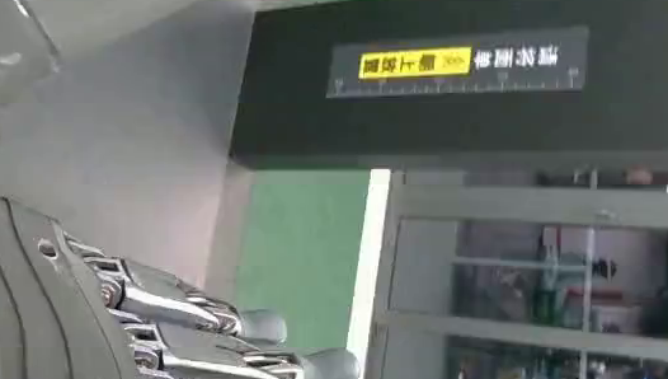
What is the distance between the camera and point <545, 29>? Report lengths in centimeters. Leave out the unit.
41.1
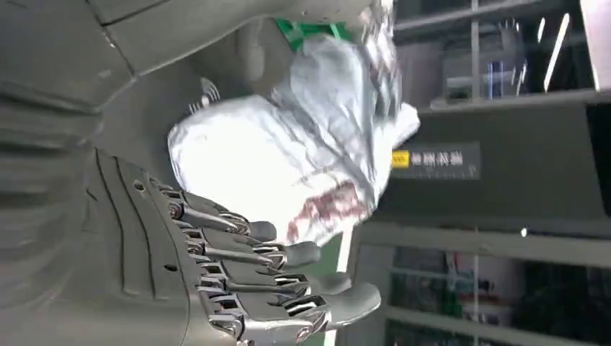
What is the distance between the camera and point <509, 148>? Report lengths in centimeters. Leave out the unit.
36.9
